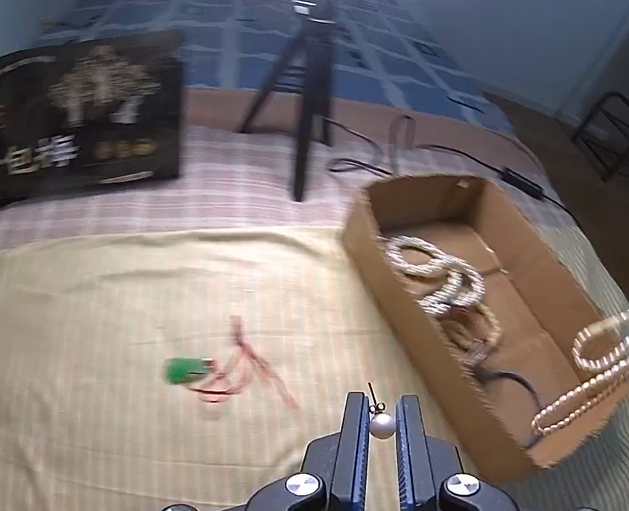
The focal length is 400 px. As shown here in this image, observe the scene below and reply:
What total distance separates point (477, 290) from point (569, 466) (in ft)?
0.606

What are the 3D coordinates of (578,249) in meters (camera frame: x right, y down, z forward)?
(0.348, -0.017, 0.456)

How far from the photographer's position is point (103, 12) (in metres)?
0.728

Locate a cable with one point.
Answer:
[521, 183]

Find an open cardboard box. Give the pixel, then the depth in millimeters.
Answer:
(548, 310), 347 millimeters

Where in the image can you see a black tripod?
(306,88)

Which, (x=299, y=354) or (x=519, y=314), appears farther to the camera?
(x=519, y=314)

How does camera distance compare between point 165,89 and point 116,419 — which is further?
point 165,89

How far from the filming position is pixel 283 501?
70 millimetres

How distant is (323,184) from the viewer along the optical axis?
428 mm

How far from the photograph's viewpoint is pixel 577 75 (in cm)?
167.3

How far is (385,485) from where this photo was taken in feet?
0.772

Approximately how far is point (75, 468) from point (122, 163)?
0.260 meters

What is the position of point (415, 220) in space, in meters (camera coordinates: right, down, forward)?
(0.102, -0.036, 0.401)

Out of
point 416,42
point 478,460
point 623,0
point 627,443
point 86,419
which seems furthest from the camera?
point 623,0

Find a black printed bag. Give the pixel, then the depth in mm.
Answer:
(71, 120), 298 mm

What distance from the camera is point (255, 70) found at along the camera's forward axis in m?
0.611

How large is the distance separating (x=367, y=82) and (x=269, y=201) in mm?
402

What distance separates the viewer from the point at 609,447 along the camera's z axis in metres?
0.278

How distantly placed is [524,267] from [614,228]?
132.8 centimetres

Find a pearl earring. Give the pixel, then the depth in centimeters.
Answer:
[381, 426], 11.1 centimeters

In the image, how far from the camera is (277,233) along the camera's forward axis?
1.148 ft
